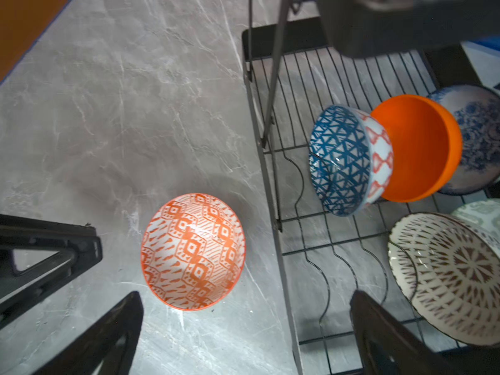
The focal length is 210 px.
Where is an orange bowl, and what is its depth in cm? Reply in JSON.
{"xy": [417, 146], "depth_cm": 23.5}
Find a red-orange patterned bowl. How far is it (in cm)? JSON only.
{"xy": [193, 251], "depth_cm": 27.9}
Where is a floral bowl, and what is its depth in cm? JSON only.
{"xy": [486, 136], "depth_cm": 24.5}
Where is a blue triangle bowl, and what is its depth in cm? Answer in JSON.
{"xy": [339, 159], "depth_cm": 28.6}
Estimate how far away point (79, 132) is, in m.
0.339
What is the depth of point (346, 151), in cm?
27.9
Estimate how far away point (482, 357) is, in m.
0.211
